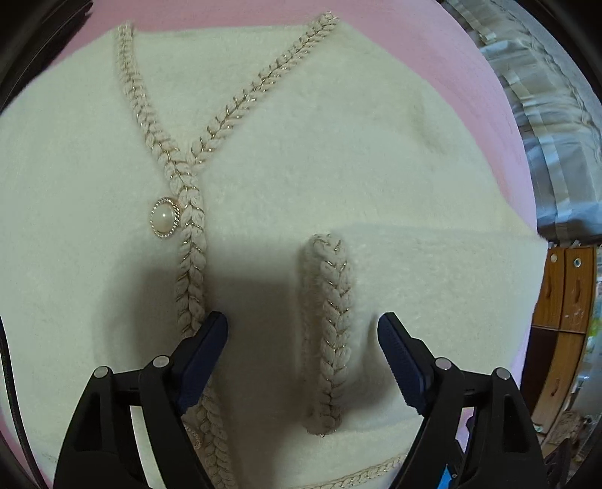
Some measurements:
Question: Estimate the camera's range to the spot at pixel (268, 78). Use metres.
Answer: Around 0.112 metres.

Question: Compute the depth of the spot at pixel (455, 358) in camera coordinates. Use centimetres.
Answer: The camera is 13.5 centimetres from the spot at pixel (455, 358).

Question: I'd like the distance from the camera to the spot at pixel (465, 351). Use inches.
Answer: It's 5.4 inches away.

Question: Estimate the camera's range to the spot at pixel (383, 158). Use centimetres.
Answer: Depth: 13.1 centimetres.

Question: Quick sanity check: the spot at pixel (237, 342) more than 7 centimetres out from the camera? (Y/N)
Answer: Y.

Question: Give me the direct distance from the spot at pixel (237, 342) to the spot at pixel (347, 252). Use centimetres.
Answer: About 7.0 centimetres, straight-line.

